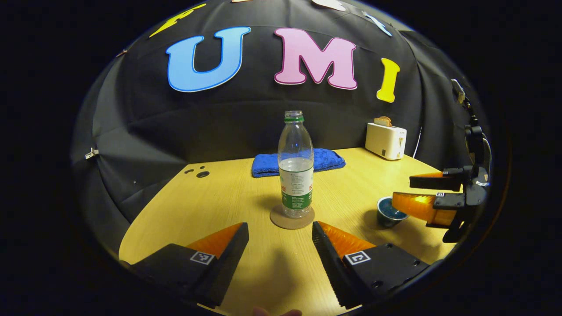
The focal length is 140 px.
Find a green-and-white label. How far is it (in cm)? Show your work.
Location: (295, 180)
Opposite edges: (281, 188), (311, 188)
Apparent size = 311 - 281 = 30 px
Real size ≈ 5.3 cm
Depth = focal length * real size / apparent size = 140 * 5.3 / 30 = 24.7 cm
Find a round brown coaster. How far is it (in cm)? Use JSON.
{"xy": [287, 223], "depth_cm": 26.2}
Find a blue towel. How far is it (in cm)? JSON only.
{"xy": [328, 161], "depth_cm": 49.1}
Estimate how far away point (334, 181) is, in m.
0.41
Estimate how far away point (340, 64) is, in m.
0.41
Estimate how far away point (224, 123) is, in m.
0.47
